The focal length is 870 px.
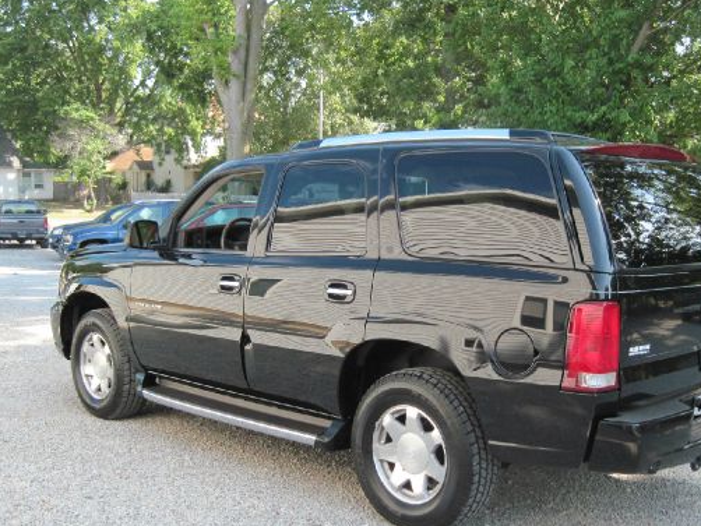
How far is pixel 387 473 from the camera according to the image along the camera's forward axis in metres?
4.52

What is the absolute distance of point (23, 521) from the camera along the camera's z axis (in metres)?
4.53

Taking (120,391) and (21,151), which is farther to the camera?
(21,151)

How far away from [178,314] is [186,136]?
5084cm

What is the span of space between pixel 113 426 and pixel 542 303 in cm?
375

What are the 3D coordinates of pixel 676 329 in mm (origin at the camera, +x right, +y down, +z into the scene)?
(1575, 324, 4140)

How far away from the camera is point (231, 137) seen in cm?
2692

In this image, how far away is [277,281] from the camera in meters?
5.09

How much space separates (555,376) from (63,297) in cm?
440

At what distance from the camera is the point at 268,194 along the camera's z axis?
17.6 feet

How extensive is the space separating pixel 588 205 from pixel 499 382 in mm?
918

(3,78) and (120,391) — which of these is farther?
(3,78)

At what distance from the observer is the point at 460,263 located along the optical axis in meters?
4.31

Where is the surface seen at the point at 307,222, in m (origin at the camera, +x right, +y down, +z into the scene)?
(-0.25, -0.24, 5.11)

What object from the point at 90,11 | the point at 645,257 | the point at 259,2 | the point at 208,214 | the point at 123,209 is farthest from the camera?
the point at 90,11

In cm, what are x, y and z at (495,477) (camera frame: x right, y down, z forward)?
(71, 106, 424)

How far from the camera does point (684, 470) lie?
5392 mm

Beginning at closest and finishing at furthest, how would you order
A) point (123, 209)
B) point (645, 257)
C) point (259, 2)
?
1. point (645, 257)
2. point (123, 209)
3. point (259, 2)

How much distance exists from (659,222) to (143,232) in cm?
355

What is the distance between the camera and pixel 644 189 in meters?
4.36

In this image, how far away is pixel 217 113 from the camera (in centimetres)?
6029

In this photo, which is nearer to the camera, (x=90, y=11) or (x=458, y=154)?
(x=458, y=154)

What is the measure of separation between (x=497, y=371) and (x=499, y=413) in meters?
0.20
